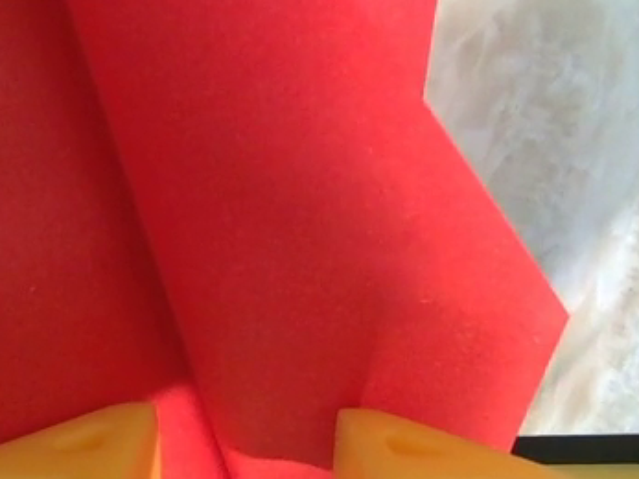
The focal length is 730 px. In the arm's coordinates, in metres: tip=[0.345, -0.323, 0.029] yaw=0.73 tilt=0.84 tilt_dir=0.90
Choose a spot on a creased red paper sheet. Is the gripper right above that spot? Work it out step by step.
Creased red paper sheet: pixel (63, 41)
Going straight down, the gripper lands at: (248, 440)
Error right in the picture ≈ -0.018 m
Error up in the picture ≈ 0.052 m
Picture right, in the arm's axes = (cos(yaw), sin(yaw)) = (cos(0.73), sin(0.73)) = (0.745, 0.667)
Picture up, in the arm's axes = (-sin(yaw), cos(yaw)) = (-0.667, 0.745)
Move = error right * picture right + error up * picture up = -0.018 * (0.745, 0.667) + 0.052 * (-0.667, 0.745) = (-0.048, 0.027) m
New position = tip + move = (0.345, -0.323) + (-0.048, 0.027) = (0.297, -0.296) m
Length of the move = sqrt((-0.048)^2 + 0.027^2) = 0.055 m
Lined up (within 0.02 m)? 0.055 >= 0.02, so no
